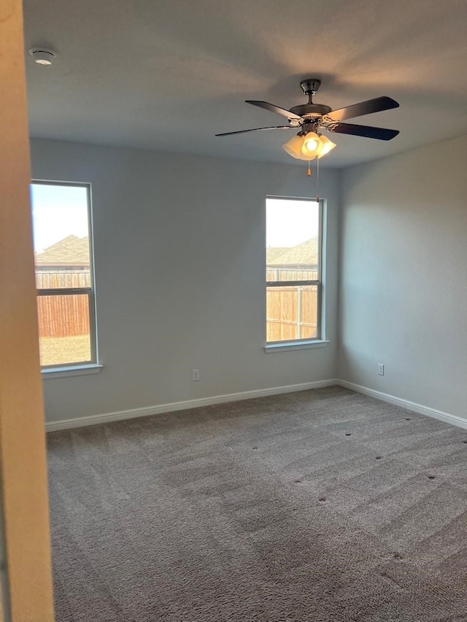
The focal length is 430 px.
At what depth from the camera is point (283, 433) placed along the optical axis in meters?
3.72

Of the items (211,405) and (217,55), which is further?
(211,405)

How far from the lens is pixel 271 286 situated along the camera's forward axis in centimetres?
483

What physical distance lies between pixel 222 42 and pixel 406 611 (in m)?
2.68

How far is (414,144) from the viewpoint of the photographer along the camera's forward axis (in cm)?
394

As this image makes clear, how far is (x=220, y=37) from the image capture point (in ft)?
6.61

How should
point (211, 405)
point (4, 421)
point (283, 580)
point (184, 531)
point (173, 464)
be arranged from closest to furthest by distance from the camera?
point (4, 421) → point (283, 580) → point (184, 531) → point (173, 464) → point (211, 405)

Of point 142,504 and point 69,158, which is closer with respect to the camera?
point 142,504

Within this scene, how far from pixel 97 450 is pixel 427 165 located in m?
3.86

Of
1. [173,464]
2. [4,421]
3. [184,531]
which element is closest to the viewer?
[4,421]

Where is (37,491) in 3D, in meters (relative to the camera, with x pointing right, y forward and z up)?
(-0.26, 0.57, -0.24)

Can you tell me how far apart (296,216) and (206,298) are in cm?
147

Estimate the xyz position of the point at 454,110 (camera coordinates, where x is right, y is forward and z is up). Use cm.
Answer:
(156, 304, 142)

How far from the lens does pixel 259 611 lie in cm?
181

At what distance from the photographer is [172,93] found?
267 cm

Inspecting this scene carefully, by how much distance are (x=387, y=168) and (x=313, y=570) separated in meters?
3.80

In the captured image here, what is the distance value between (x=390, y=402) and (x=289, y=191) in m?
2.52

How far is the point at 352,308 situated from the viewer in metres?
4.99

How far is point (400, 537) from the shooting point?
7.53ft

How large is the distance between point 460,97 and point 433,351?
2.22m

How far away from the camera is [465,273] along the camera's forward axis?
375 cm

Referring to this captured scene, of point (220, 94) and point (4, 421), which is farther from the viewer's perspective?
point (220, 94)

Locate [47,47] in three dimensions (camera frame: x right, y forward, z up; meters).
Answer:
(-0.89, 2.07, 1.27)
